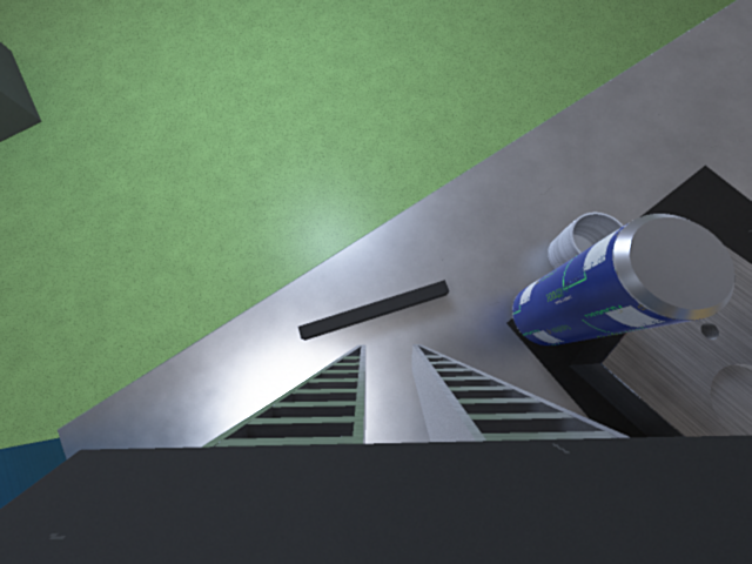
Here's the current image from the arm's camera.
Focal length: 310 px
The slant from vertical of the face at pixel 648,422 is 0 degrees.
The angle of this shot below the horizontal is 73 degrees.
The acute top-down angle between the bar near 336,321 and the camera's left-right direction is 17 degrees.
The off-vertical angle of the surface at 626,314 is 0 degrees.
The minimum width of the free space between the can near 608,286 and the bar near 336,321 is 5.6 centimetres.
